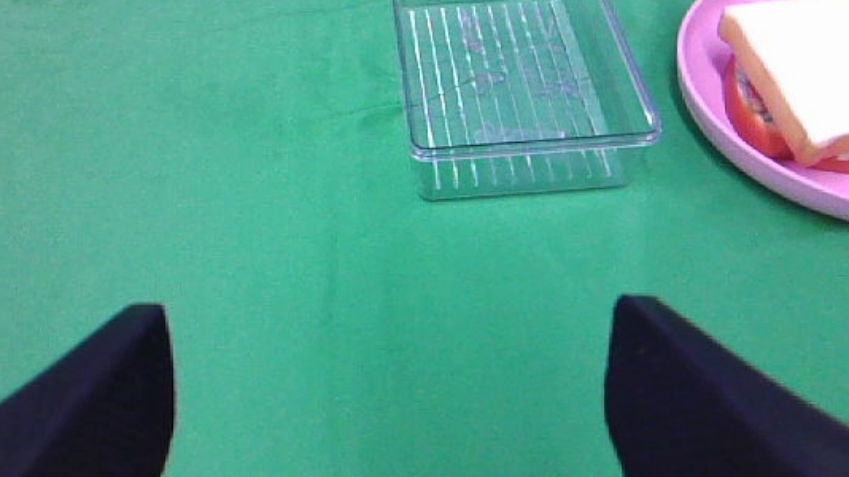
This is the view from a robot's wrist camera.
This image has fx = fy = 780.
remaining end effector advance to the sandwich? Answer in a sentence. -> Moving straight along its axis, the tool tip reaches the level of the sandwich after 12.1 inches.
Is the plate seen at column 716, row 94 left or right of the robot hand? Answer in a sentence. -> The side of the gripper that the plate is on is the right.
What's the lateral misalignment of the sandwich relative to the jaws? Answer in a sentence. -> In the left-right direction, the sandwich is displaced from the claw by 9.5 inches to the right.
